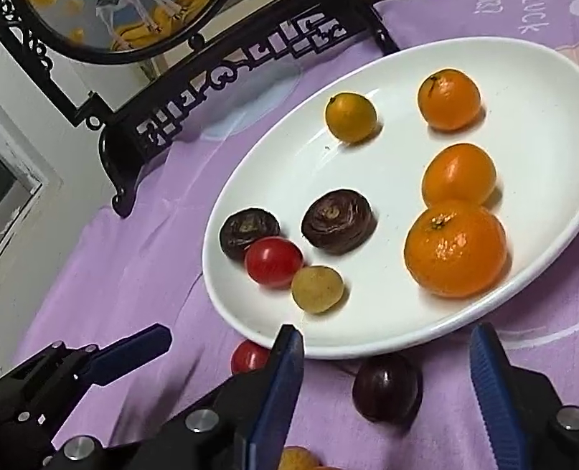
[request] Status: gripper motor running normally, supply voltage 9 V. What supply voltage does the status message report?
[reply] 9 V
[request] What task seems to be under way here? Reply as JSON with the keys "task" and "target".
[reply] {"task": "picking up an item beside the dish", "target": "dark round fruit-like item"}
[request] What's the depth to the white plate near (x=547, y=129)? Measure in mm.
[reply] 217 mm.
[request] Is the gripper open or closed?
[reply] Open
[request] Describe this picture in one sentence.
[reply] Black gripper fingers are over a purple cloth, next to a white oval dish holding orange, red, dark brown and yellowish fruit-like items, with a few more items lying on the cloth.
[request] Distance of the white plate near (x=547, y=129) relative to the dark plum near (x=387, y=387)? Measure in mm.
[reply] 172 mm.
